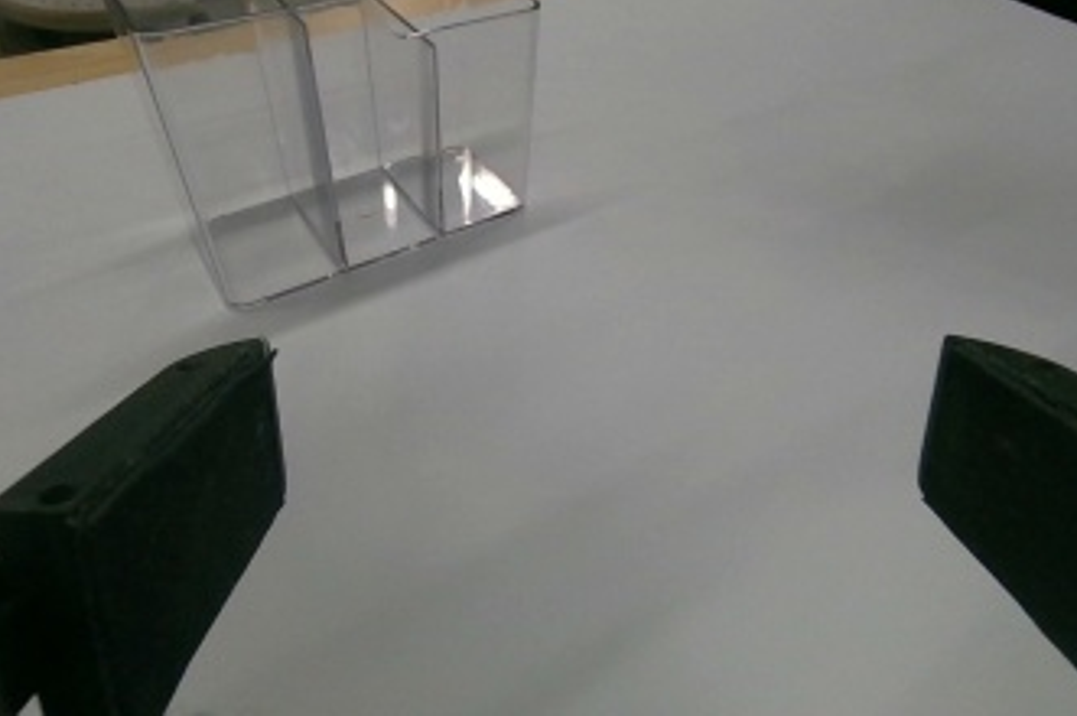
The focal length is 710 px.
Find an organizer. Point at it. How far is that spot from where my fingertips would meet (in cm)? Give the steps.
Where the fingertips would meet: pixel (587, 372), depth: about 11.4 cm
Organizer: pixel (343, 73), depth: about 21.6 cm
Forward = object depth - fingertip depth = 21.6 - 11.4 = 10.2 cm
Right of the fingertips: about -6.6 cm
Down from the fingertips: about -8.5 cm
Straight-line distance = sqrt(forward^2 + right^2 + down^2) = sqrt(10.2^2 + (-6.6)^2 + (-8.5)^2) = 14.8 cm
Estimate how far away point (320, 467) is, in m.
0.209
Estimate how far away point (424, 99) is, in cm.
23.9
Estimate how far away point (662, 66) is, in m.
0.405
